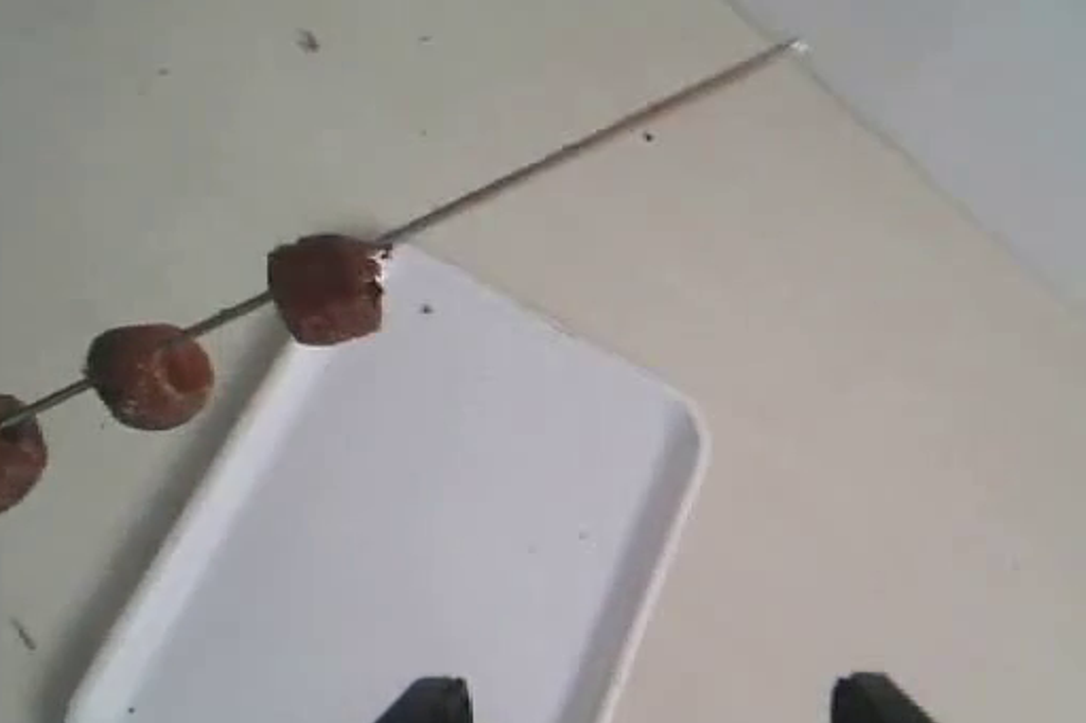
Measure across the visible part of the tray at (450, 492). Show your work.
Physical size: about 19.9 cm
Opposite edges: (193, 498), (625, 676)
Size in pixels = sqrt((625 - 193)^2 + (676 - 498)^2) = 467 px
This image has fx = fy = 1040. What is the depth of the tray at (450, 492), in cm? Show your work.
Depth = focal length * physical size / size in pixels = 1040 * 19.9 / 467 = 44.3 cm
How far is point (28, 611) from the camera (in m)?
0.406
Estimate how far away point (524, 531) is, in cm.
48.1
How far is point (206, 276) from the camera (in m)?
0.466
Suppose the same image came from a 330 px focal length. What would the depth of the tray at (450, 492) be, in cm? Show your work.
Depth = focal length * physical size / size in pixels = 330 * 19.9 / 467 = 14.1 cm
